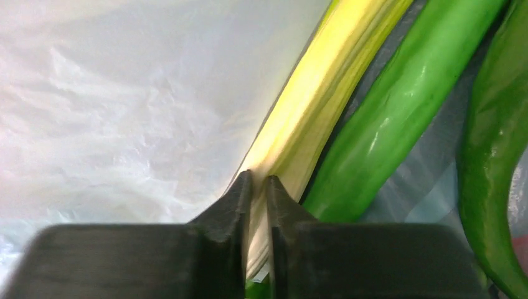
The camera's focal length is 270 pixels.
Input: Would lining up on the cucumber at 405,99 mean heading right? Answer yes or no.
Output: yes
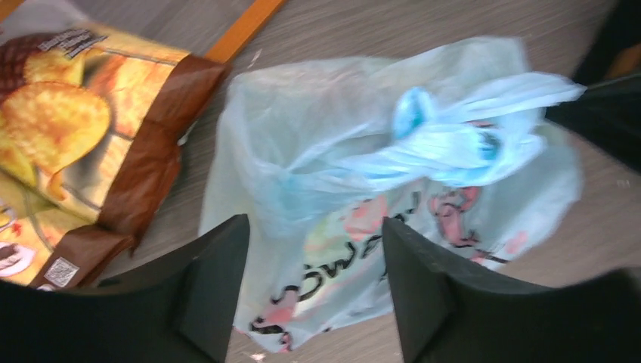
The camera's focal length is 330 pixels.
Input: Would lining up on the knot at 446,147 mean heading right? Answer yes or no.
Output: yes
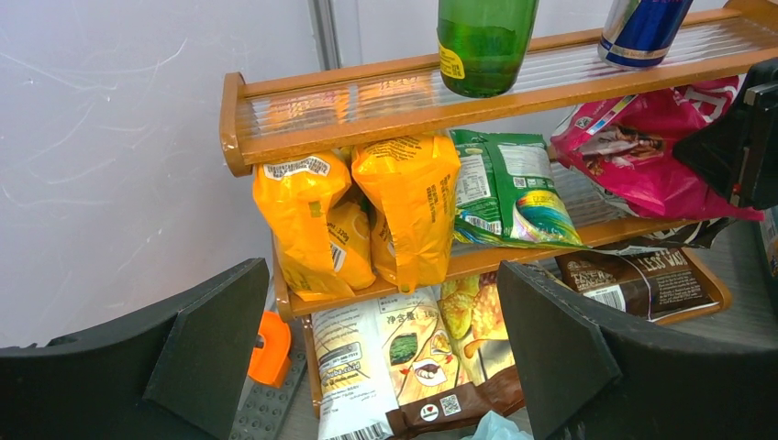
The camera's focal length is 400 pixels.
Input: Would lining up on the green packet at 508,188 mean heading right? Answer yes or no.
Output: yes
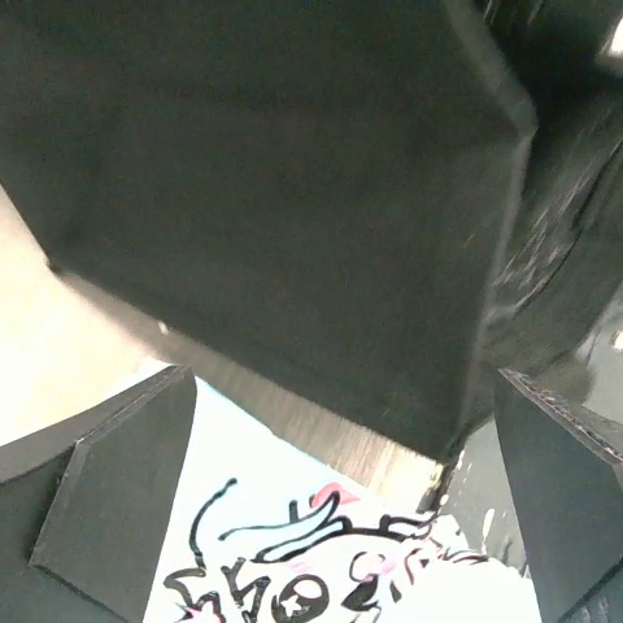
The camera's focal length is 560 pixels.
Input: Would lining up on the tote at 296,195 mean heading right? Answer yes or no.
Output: no
